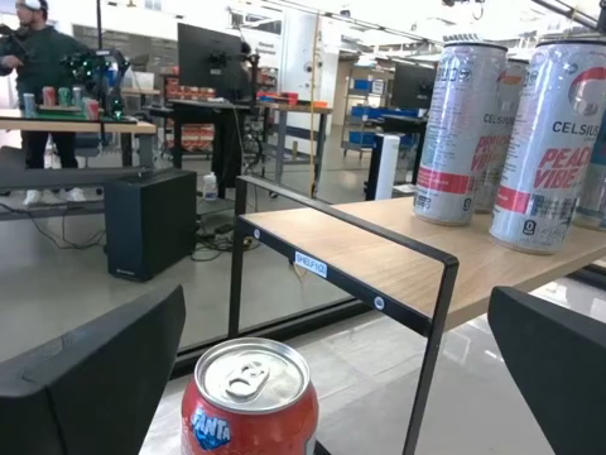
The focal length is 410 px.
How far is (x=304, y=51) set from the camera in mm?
5057

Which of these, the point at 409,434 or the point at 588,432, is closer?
the point at 588,432

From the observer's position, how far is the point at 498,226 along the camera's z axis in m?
0.34

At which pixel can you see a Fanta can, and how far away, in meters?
(245, 398), 0.176 meters

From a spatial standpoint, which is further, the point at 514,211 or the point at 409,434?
the point at 514,211

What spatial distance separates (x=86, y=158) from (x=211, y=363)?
304.9 cm

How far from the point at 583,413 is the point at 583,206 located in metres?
0.43

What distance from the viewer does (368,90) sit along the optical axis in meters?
5.39

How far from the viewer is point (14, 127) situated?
2.15m

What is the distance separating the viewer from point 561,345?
0.270 ft

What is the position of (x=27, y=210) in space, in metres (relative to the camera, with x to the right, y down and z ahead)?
(-1.782, -0.110, 2.613)

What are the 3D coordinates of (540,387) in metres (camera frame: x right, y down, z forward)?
(0.052, 0.035, 0.088)

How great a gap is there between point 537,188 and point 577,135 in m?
0.05

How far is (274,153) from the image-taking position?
490.6 centimetres

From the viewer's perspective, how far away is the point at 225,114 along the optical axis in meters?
3.35

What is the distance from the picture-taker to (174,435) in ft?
1.02

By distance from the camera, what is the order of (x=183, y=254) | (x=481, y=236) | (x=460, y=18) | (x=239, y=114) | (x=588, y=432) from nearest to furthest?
(x=588, y=432) < (x=481, y=236) < (x=183, y=254) < (x=239, y=114) < (x=460, y=18)

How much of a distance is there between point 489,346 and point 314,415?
1.190 feet
